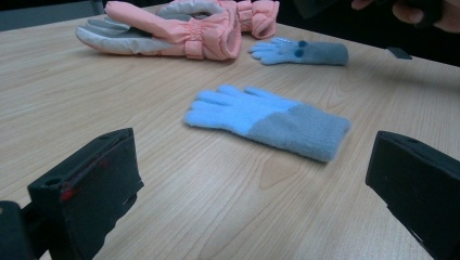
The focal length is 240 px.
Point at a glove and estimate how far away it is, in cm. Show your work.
Pixel: (277, 121)
Edge pixels: (196, 99), (342, 139)
Size in pixels = √((342 - 196)² + (139 - 99)²) = 151 px
Actual size ≈ 13.2 cm
Distance from the camera = focal length × actual size / size in pixels = 240 × 13.2 / 151 = 21.0 cm
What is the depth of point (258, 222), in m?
0.137
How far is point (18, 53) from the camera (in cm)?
30.6
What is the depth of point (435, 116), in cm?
23.6
